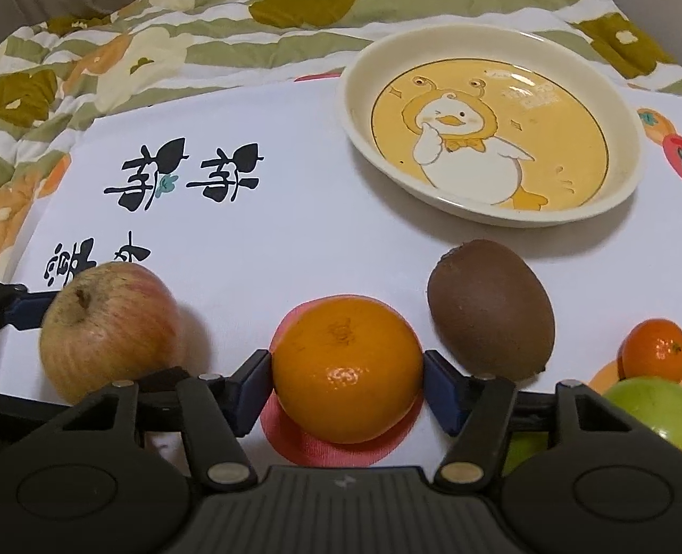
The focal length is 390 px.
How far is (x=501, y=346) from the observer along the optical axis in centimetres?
14.8

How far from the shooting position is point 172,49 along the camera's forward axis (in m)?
0.692

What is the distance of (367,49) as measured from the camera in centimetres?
24.3

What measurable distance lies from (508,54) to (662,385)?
0.262 meters

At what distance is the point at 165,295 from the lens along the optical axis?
16.0 cm

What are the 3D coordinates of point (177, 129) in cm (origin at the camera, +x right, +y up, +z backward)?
(-13.2, 11.8, -28.5)

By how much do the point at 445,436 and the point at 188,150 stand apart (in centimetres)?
25.3

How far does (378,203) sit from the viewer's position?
8.69 inches

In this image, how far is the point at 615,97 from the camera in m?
0.204

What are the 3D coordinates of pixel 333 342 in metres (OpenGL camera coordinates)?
(-0.002, -0.021, -0.125)

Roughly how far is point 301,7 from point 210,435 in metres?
0.872

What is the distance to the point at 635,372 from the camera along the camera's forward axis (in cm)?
13.9

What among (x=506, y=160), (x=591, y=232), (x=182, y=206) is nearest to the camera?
(x=591, y=232)

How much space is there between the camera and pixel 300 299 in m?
0.199

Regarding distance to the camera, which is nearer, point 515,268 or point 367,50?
point 515,268

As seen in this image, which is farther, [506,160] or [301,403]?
[506,160]

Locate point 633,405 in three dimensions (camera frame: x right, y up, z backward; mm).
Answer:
(109, -49, -113)

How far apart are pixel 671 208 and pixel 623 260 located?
71 millimetres

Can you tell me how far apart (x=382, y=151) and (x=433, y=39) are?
121mm

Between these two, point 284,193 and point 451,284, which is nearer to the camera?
point 451,284

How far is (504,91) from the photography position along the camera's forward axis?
0.815 ft

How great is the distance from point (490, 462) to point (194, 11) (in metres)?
1.099

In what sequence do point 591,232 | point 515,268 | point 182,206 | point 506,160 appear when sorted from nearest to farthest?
1. point 515,268
2. point 591,232
3. point 506,160
4. point 182,206
